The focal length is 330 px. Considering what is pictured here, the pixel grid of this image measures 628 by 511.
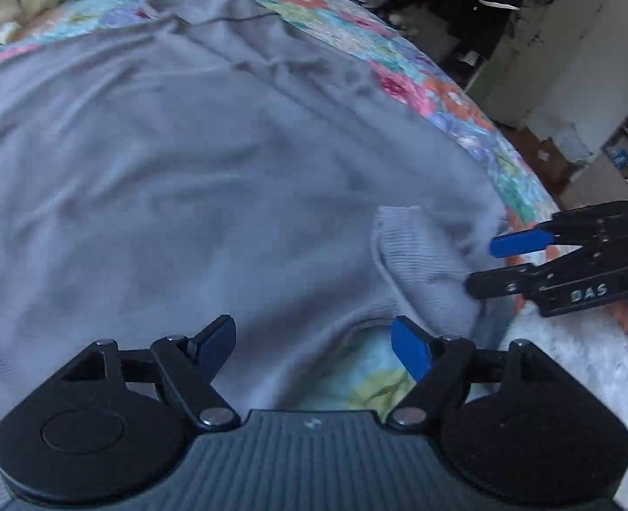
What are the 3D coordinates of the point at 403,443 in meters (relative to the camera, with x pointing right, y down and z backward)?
(0.017, 0.036, -0.054)

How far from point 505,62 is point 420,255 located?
2610 millimetres

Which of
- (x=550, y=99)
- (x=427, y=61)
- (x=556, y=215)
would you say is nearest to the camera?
(x=556, y=215)

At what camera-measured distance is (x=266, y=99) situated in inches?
12.72

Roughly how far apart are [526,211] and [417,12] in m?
1.494

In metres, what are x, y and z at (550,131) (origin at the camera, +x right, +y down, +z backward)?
(2.273, -1.160, -2.362)

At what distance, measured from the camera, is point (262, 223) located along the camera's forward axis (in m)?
0.243

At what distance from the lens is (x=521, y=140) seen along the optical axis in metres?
2.650

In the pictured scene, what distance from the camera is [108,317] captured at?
0.165 metres

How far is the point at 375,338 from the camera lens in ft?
0.732

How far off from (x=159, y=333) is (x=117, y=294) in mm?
38

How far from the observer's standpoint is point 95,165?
0.211 m

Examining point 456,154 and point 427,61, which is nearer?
point 456,154

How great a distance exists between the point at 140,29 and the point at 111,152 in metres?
0.258

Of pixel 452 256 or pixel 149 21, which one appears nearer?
pixel 452 256

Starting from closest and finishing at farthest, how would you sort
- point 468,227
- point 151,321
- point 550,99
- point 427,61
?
1. point 151,321
2. point 468,227
3. point 427,61
4. point 550,99

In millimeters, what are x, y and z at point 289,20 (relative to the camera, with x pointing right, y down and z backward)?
(-47, -457, -520)

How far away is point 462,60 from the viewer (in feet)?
5.270

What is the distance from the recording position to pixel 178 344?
3.89 inches

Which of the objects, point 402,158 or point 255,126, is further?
point 402,158

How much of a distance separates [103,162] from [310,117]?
0.215m

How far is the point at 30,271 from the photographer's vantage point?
15.4 centimetres

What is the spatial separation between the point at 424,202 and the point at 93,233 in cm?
30.4
